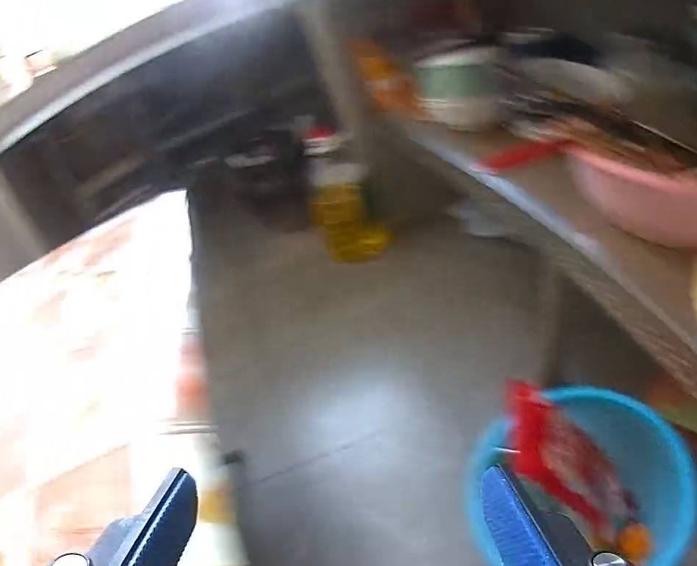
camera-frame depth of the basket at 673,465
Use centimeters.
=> 35.4 centimeters, roughly.
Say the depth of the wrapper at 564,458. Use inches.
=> Approximately 15.1 inches.
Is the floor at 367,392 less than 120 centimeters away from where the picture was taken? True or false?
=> True.
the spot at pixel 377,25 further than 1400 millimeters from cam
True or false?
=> False.
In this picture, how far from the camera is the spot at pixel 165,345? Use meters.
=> Its depth is about 0.310 meters.
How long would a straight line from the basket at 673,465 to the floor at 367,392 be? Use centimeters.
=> The distance is about 55.2 centimeters.
